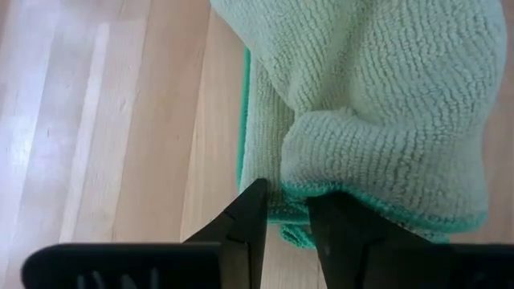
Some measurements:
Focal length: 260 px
In the wrist camera image, what side-to-side and up-down translation aligns the tool tip with the green towel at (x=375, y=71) (cm)? Right: 2.8 cm, up: 5.0 cm
What's the z-distance of the green towel from the camera (cm)? 8.4 cm
